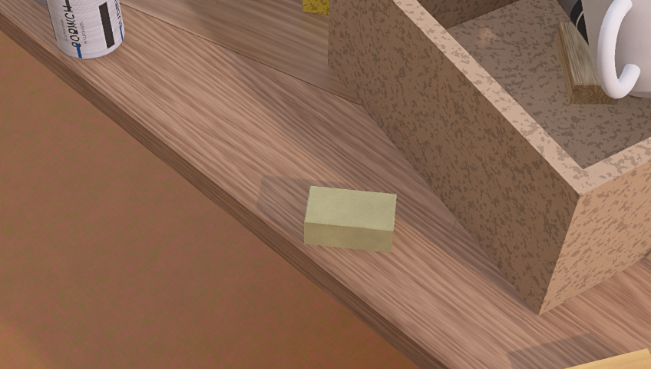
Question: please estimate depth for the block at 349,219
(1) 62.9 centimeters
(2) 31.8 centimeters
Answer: 1

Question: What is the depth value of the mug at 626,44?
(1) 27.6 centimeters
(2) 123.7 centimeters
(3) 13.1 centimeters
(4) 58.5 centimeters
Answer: 4

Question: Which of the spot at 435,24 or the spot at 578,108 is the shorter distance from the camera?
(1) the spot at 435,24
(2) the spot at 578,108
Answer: 1

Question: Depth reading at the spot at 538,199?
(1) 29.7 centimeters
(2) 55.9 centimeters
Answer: 2

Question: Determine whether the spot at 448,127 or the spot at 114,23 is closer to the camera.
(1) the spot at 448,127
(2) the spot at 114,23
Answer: 1

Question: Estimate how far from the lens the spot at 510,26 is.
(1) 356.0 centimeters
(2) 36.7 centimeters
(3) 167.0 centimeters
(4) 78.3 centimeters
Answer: 4

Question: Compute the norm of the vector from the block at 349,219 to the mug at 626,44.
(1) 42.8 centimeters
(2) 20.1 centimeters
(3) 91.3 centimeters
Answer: 2

